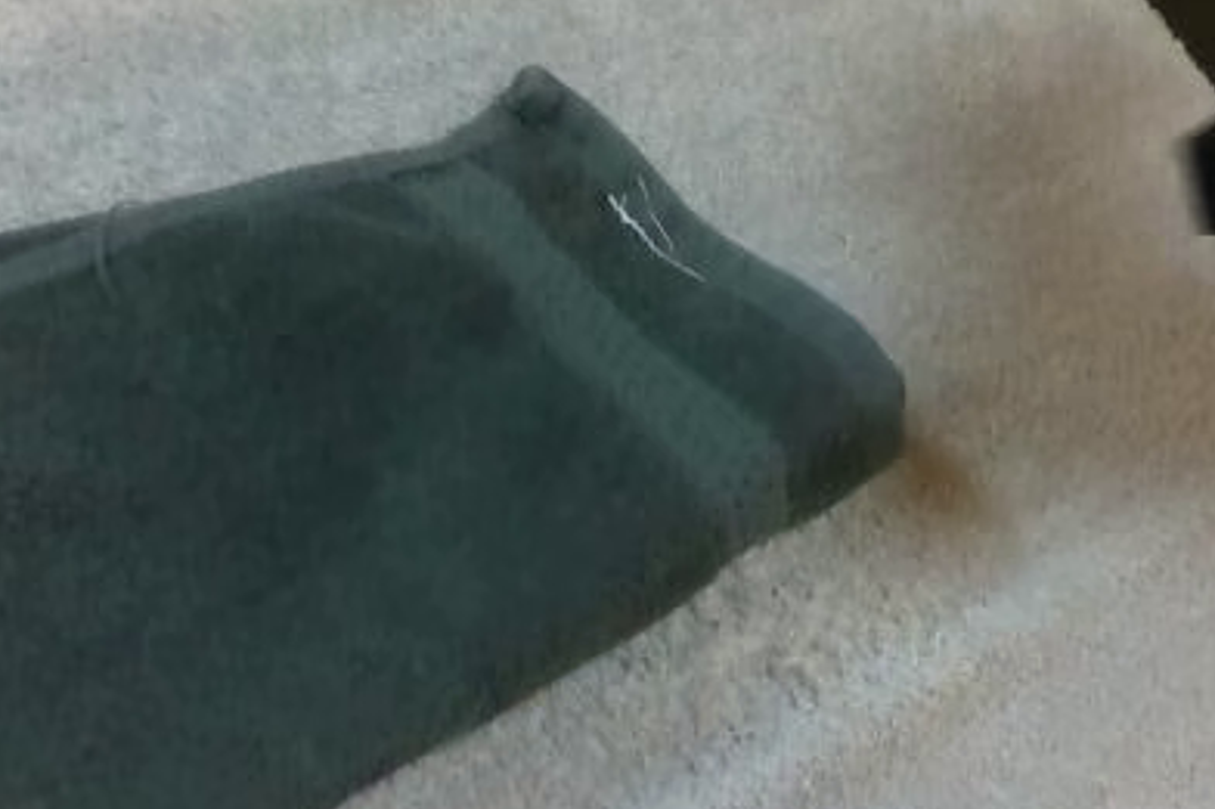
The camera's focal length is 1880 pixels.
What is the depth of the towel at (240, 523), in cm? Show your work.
True size ~ 13.8 cm
Edge pixels: (66, 222), (386, 774)
Size in pixels = sqrt((386 - 66)**2 + (774 - 222)**2) = 638 px
Depth = focal length * true size / size in pixels = 1880 * 13.8 / 638 = 40.7 cm
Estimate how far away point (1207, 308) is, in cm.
60.1
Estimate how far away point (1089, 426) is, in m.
0.547
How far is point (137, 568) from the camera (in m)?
0.378
